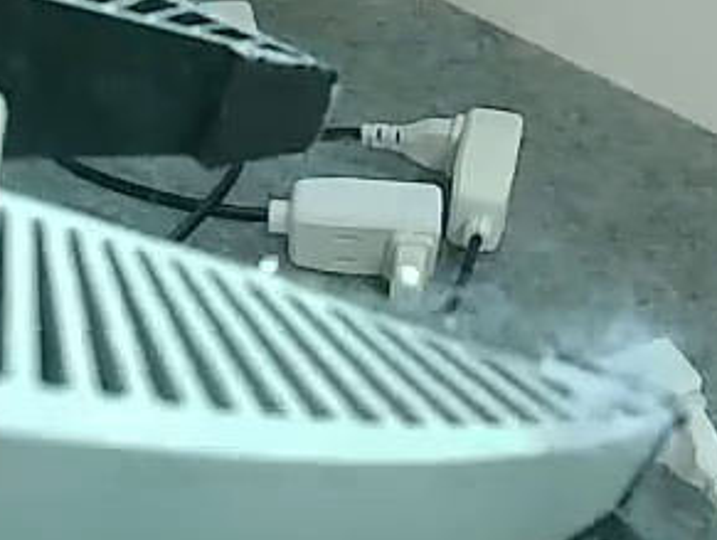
what is distance of the spot at <156, 33> to the camera Somewhere near 11.2 cm.
What is the distance between the camera and the spot at <444, 208>? Roughly 38.2 cm from the viewpoint.
From where the camera stands, is the spot at <65, 289> or the spot at <631, 131> closer? It's the spot at <65, 289>.
Give the depth of the spot at <380, 356> relative to the camera. 7.4 cm or so.
Tell me the distance between the spot at <156, 33> and the spot at <429, 87>. Best guess: 33.0 cm.
Distance from camera to the spot at <511, 373>: does it exceed 3.6 cm? Reply YES or NO. YES.
Is the camera more than 30 cm away from the spot at <429, 87>? Reply YES or NO. YES.
